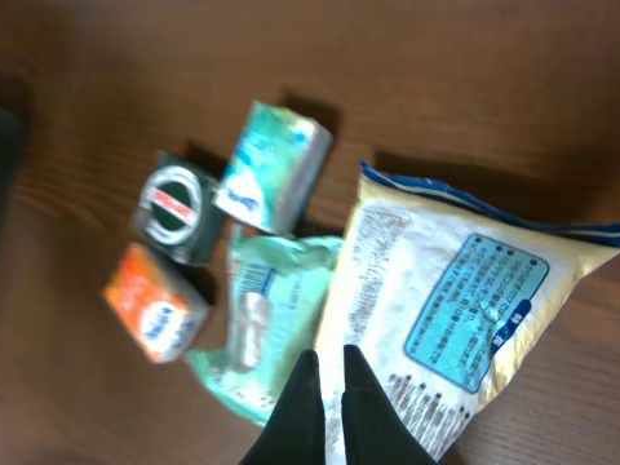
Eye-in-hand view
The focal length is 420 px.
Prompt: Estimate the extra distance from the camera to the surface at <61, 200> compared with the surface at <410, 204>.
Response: 195 millimetres.

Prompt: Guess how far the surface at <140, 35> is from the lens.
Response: 372 millimetres.

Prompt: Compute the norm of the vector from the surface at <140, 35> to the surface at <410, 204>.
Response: 307 millimetres.

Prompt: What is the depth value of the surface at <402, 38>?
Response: 257 millimetres.

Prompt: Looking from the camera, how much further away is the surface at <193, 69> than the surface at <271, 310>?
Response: 98 millimetres.

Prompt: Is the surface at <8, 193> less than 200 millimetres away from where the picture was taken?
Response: No.

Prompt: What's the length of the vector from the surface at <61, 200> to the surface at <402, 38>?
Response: 337 millimetres.

